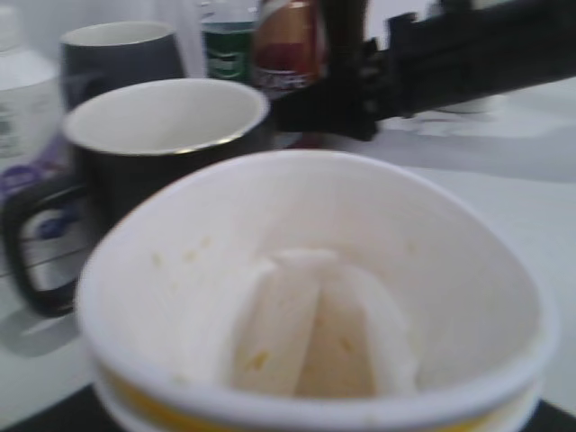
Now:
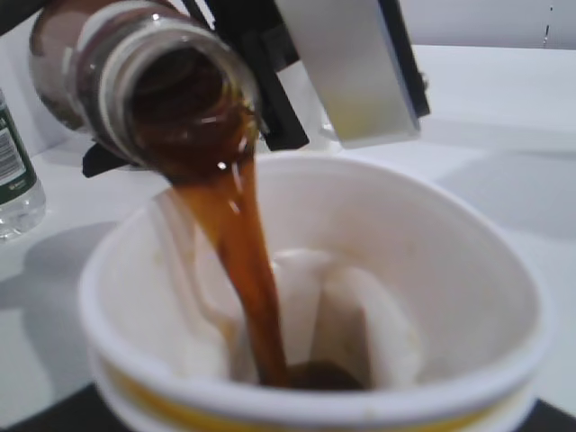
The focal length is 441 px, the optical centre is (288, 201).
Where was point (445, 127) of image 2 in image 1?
out of view
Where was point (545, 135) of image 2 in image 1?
out of view
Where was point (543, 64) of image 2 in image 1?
out of view
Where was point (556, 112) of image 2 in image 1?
out of view
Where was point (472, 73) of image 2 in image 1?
out of view
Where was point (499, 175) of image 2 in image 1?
out of view
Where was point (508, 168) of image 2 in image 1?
out of view
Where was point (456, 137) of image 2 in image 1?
out of view
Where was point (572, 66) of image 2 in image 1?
out of view
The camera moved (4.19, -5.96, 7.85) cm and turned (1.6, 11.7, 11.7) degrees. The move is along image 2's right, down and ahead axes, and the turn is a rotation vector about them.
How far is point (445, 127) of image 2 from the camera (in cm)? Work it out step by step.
In image 1: out of view, so can't triangulate
Depth by eye ≈ 36.4 cm
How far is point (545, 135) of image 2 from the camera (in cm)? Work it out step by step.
In image 1: out of view, so can't triangulate
Depth by eye ≈ 33.8 cm
